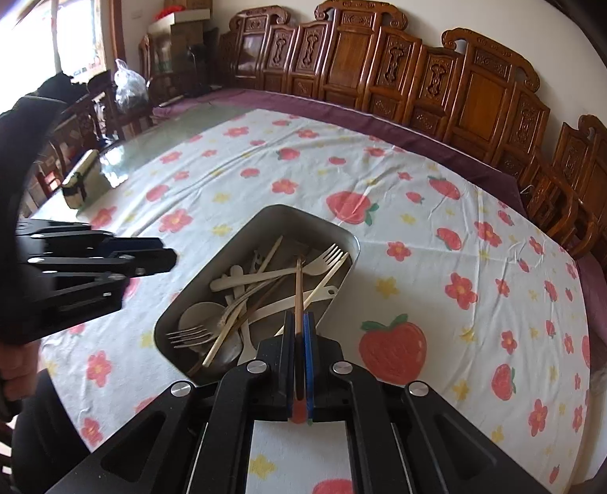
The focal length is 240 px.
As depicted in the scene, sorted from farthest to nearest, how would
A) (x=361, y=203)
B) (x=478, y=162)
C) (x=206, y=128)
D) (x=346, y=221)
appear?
1. (x=478, y=162)
2. (x=206, y=128)
3. (x=361, y=203)
4. (x=346, y=221)

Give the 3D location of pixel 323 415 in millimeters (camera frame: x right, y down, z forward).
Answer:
(6, 50, 60)

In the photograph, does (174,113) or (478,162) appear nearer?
(478,162)

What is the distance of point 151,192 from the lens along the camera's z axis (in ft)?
1.277

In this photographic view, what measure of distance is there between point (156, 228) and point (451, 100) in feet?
4.087

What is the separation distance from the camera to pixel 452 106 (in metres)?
0.844

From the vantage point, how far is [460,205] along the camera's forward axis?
0.415 m

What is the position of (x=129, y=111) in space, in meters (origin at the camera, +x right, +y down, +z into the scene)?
(-1.189, -0.963, 1.167)

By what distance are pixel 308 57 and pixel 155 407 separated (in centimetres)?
153.9

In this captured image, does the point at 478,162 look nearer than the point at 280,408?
No

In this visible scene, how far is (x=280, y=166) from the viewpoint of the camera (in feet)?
1.464

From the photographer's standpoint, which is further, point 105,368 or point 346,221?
point 346,221

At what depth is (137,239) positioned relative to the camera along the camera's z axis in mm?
161

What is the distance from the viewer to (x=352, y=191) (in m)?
0.404

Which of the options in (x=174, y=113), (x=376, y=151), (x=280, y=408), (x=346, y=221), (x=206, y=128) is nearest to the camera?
(x=280, y=408)

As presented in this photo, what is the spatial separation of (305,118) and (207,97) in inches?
40.02

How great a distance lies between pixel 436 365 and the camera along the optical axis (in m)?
0.216

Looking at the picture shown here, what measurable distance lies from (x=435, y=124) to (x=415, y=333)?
110.5 centimetres

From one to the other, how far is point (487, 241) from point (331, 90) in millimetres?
1169

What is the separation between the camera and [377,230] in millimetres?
346

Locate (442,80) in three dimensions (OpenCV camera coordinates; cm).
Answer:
(65.7, -79.4, 80.6)

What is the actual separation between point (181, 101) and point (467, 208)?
5.175ft

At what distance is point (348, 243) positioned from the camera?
0.267m
